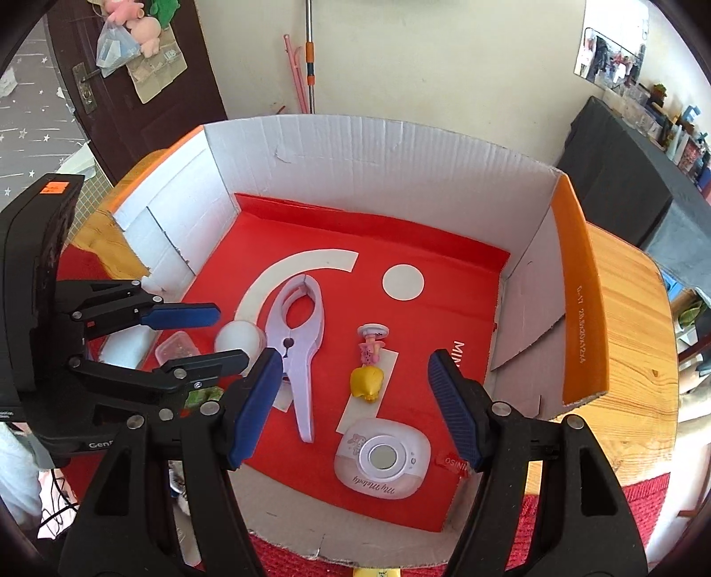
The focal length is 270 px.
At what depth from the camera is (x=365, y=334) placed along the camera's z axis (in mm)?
177

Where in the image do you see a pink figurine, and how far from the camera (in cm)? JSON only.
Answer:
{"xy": [371, 344], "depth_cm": 17.0}

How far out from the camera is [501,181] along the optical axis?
14.6 centimetres

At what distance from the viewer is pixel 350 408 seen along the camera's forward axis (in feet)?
0.537

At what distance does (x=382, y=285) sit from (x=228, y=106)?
5.596ft

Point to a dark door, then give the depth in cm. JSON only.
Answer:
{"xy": [172, 118], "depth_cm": 99.4}

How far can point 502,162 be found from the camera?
13.6 cm

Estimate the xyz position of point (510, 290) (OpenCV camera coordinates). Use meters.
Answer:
(0.119, 0.005, 0.183)

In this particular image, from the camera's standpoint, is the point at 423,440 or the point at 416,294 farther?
the point at 416,294

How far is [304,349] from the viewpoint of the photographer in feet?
0.552

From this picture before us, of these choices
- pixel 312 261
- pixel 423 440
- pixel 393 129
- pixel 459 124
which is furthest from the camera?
pixel 459 124

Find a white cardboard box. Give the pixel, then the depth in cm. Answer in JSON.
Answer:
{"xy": [391, 178], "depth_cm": 18.2}

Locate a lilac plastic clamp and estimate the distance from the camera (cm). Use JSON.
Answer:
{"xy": [300, 342], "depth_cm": 17.1}

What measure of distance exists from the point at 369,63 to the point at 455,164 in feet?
3.614

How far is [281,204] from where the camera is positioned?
0.231 meters

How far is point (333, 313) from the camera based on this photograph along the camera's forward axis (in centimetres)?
20.2

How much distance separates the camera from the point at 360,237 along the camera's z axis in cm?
23.3

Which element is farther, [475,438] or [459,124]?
[459,124]

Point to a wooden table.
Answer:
(631, 337)

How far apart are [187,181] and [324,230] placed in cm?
13.2

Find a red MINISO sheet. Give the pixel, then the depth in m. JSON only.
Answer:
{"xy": [445, 329], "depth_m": 0.188}

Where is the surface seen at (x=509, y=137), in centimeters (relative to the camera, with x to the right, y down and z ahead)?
(67.0, -62.8, 91.6)

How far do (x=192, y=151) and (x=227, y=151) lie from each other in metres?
0.033
